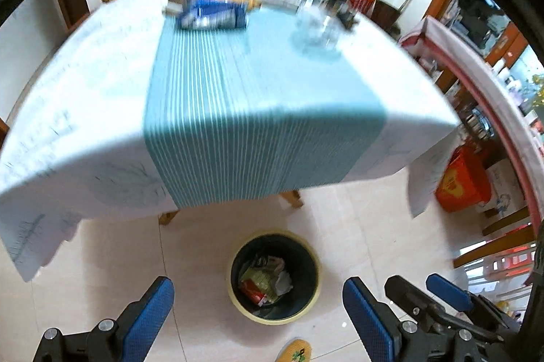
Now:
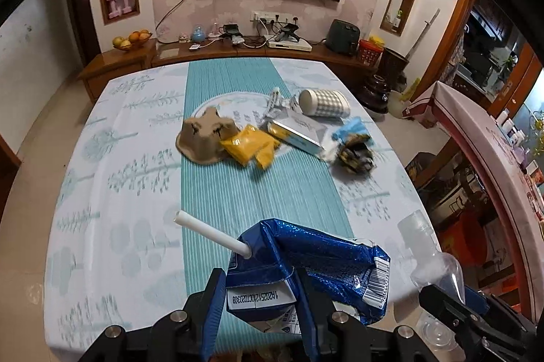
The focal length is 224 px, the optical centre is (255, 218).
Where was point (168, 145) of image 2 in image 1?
[154, 15]
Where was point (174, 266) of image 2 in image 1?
[143, 66]
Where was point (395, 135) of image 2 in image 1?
hidden
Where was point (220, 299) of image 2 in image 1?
on the gripper
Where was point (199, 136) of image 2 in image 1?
out of view
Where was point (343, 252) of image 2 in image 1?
moved
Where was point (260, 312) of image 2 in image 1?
on the gripper
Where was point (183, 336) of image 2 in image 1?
on the gripper
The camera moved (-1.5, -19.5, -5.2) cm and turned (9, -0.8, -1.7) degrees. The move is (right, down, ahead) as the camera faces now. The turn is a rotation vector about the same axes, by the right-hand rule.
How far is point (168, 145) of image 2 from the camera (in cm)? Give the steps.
Match in image 1: (154, 15)
Lens distortion: too large to triangulate
Estimated depth ~ 34.0 cm
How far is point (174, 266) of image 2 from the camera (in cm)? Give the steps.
Match in image 1: (143, 66)
Lens distortion: too large to triangulate
Estimated depth ~ 25.3 cm
